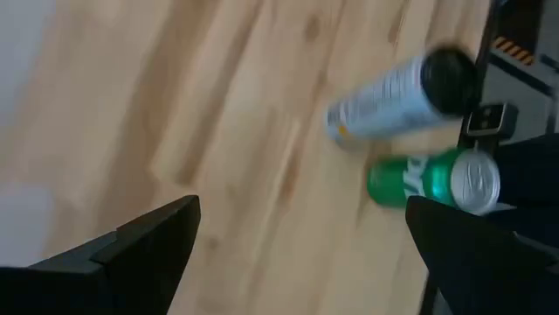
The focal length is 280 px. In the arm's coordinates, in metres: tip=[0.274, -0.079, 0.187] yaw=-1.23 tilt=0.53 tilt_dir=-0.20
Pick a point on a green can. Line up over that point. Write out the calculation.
Green can: at (433, 178)
Where the gripper would land: (237, 195)
Error right in the image ≈ 0.169 m
Error up in the image ≈ 0.014 m
Image right, in the arm's axes = (cos(yaw), sin(yaw)) = (cos(-1.23), sin(-1.23)) = (0.334, -0.942)
Image up, in the arm's axes = (-sin(yaw), cos(yaw)) = (0.942, 0.334)
Move = error right * image right + error up * image up = 0.169 * (0.334, -0.942) + 0.014 * (0.942, 0.334) = (0.070, -0.155) m
Target = tip + move = (0.274, -0.079) + (0.070, -0.155) = (0.344, -0.234) m
Length of the move = sqrt(0.070^2 + (-0.155)^2) = 0.170 m
Already lined up (within 0.02 m)? 0.170 >= 0.02, so no
